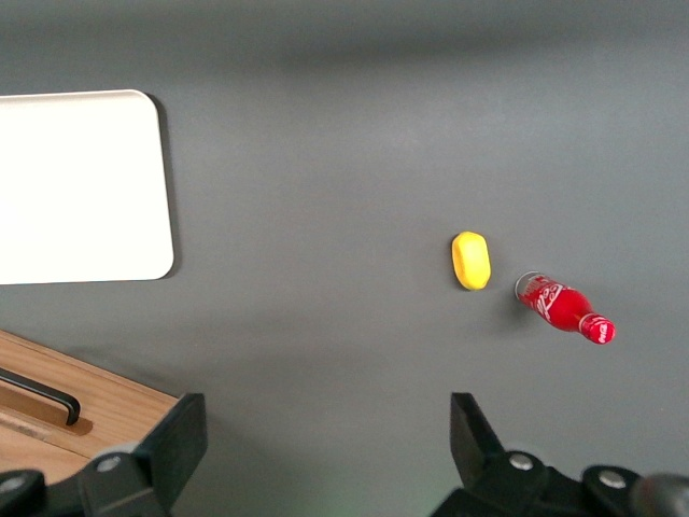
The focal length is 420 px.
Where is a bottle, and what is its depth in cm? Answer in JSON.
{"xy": [561, 306], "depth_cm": 47.8}
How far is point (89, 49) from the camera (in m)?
0.551
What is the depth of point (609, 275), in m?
0.597
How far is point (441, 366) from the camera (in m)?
0.622
